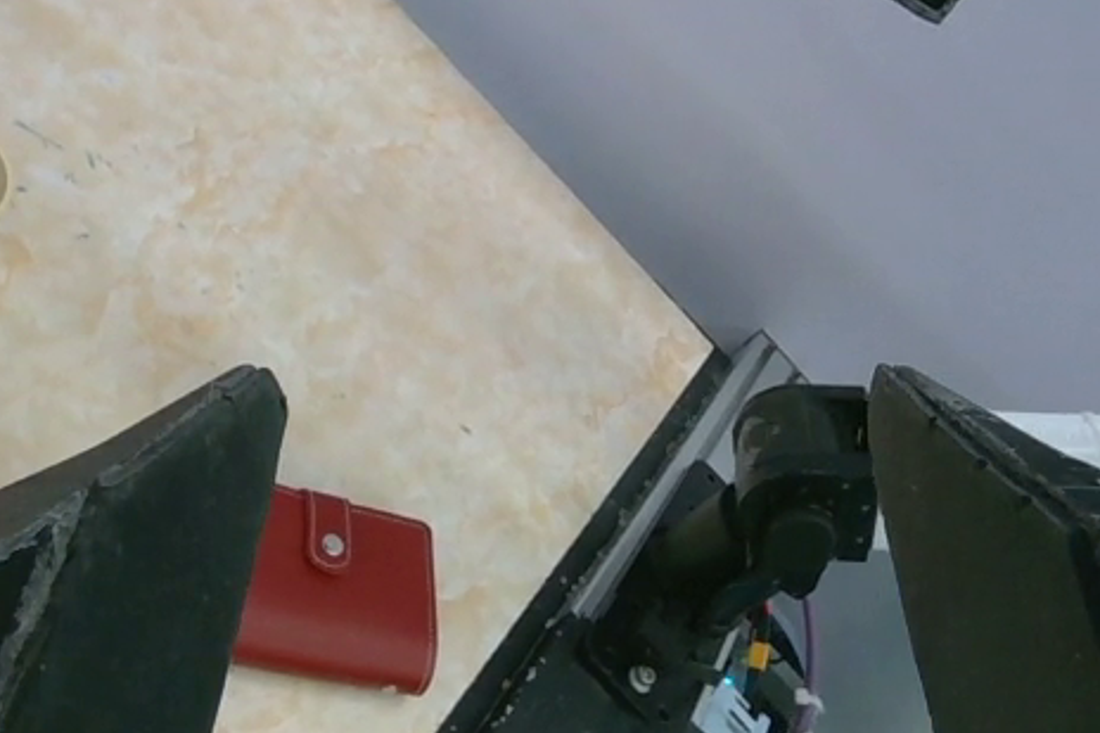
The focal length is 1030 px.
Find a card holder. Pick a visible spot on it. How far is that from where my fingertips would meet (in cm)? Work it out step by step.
Where the fingertips would meet: at (571, 392), depth ≈ 14.9 cm
Card holder: at (342, 591), depth ≈ 41.7 cm
Forward = object depth − fingertip depth = 41.7 − 14.9 = 26.8 cm
Right of the fingertips ≈ -9.4 cm
Down from the fingertips ≈ 11.7 cm
Total distance = √(forward² + right² + down²) = √(26.8² + (-9.4)² + 11.7²) = 30.7 cm
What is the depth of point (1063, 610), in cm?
9.1
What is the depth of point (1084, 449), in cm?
47.7
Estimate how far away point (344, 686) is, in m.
0.418
